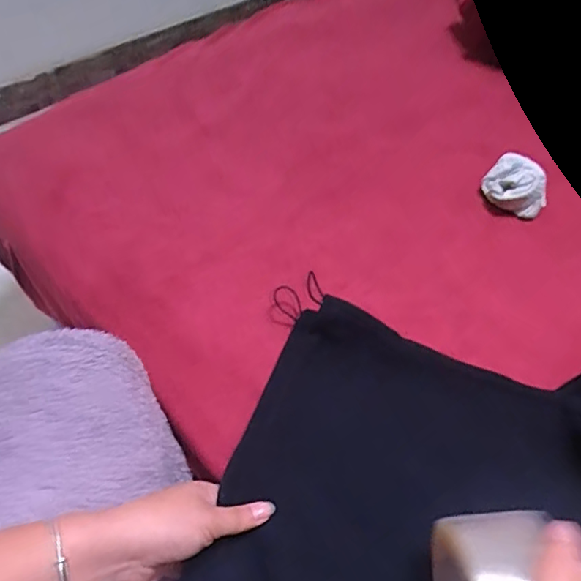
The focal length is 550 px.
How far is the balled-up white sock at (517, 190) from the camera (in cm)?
62.1
